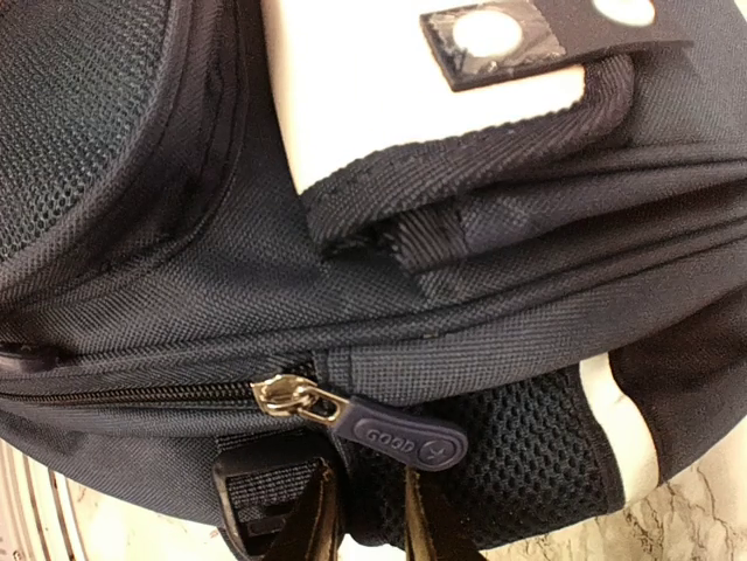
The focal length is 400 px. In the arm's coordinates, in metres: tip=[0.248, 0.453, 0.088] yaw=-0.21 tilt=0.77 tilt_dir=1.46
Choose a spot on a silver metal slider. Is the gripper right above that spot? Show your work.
Silver metal slider: at (284, 395)
Where the gripper would land: (368, 481)
Offset right in the image ≈ -0.014 m
Offset up in the image ≈ 0.022 m
Image right, in the arm's axes = (cos(yaw), sin(yaw)) = (cos(-0.21), sin(-0.21)) = (0.978, -0.208)
Image up, in the arm's axes = (-sin(yaw), cos(yaw)) = (0.208, 0.978)
Move = offset right * image right + offset up * image up = -0.014 * (0.978, -0.208) + 0.022 * (0.208, 0.978) = (-0.009, 0.024) m
Goal = tip + move = (0.248, 0.453) + (-0.009, 0.024) = (0.239, 0.477) m
Distance to move = sqrt((-0.009)^2 + 0.024^2) = 0.026 m
Lined up (within 0.02 m)? 0.026 >= 0.02, so no
